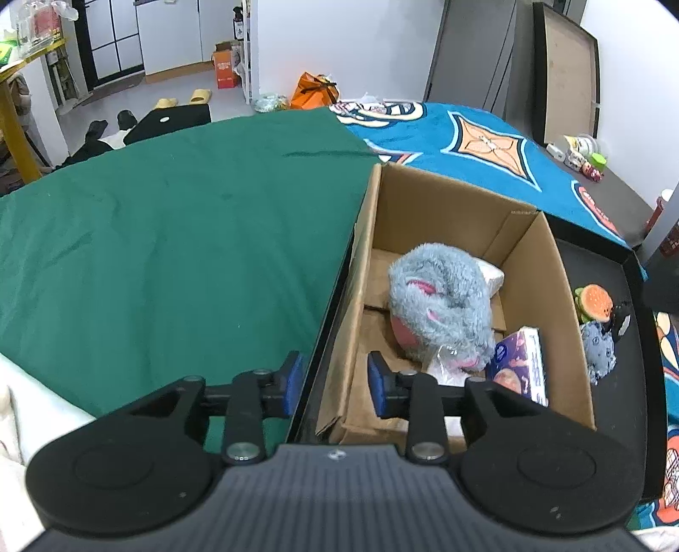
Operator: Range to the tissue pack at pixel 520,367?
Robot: About 7.0 inches.
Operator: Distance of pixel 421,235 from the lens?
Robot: About 10.7 inches.
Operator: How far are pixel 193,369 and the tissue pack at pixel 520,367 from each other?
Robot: About 9.5 inches.
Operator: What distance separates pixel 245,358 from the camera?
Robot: About 9.4 inches.
